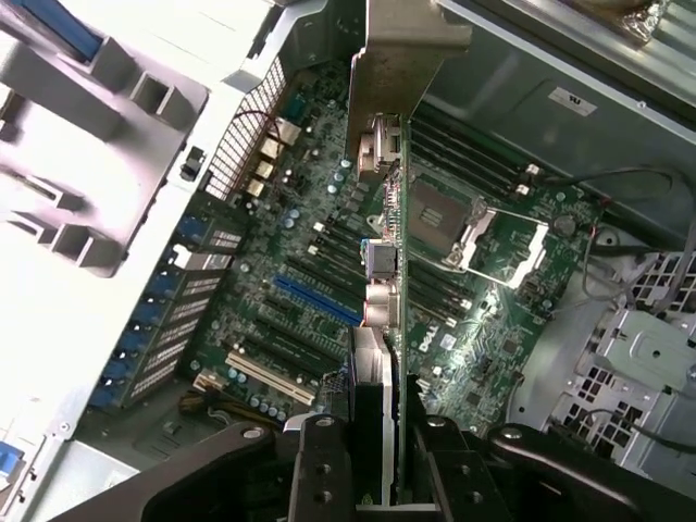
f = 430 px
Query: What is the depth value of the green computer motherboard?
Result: 38.6cm
